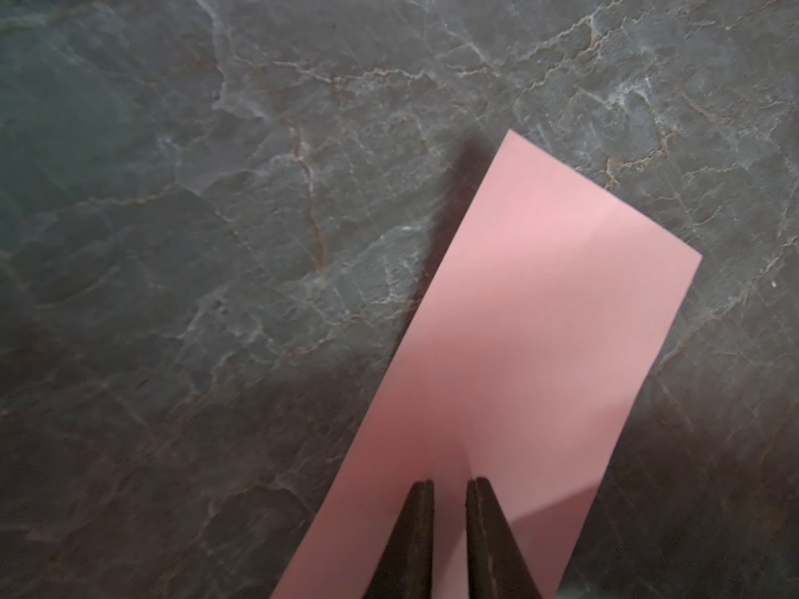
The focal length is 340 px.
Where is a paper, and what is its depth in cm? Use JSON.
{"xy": [534, 339], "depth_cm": 11.2}
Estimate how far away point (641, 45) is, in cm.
14.3
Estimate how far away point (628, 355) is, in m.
0.120
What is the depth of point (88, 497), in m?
0.080
